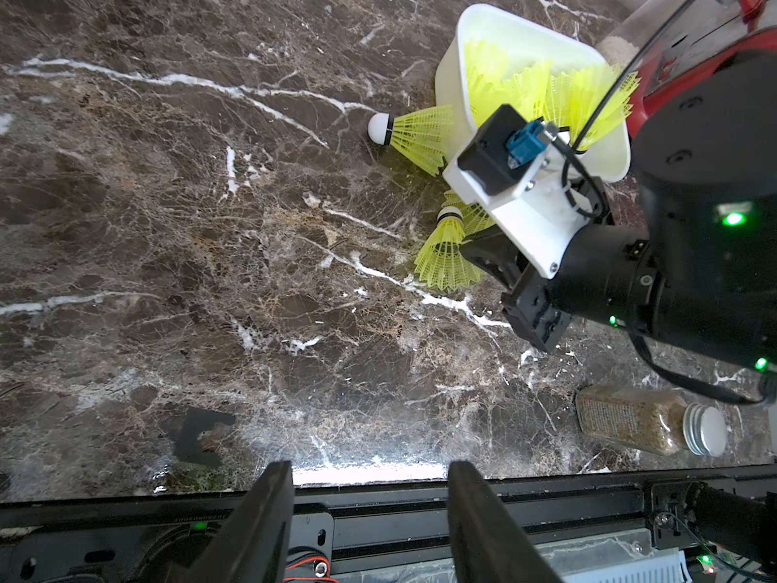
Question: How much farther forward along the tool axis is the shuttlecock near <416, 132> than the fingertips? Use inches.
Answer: 11 in

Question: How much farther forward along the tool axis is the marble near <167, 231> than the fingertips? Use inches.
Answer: 7 in

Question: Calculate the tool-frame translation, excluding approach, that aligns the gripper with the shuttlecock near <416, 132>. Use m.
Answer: 0.05 m right; 0.07 m up

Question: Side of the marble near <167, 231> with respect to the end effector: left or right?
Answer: left

